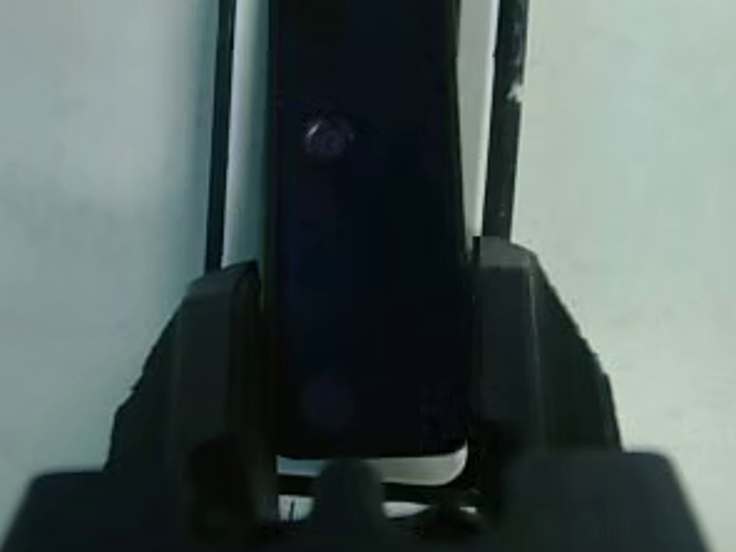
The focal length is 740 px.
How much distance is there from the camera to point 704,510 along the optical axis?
146 millimetres

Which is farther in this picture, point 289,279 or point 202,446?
point 289,279

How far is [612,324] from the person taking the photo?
14.5 cm

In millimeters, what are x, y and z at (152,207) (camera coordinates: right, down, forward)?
(-41, -13, 140)

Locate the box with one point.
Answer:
(498, 33)

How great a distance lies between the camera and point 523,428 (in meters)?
0.076

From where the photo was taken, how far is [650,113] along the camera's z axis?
0.475 ft

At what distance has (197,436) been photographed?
0.077 meters

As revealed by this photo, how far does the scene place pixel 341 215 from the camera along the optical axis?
10.9 centimetres

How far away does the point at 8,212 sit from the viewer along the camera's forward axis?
5.47 inches

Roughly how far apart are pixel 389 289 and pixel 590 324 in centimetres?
5.7

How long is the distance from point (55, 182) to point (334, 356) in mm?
70

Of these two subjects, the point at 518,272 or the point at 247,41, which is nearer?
the point at 518,272

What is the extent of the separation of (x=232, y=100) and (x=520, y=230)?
0.059 metres

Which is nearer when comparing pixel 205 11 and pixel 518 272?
pixel 518 272

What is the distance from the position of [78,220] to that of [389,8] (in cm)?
7.0

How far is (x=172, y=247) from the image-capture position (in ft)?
0.460

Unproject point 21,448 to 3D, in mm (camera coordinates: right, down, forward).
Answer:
(-66, 33, 140)
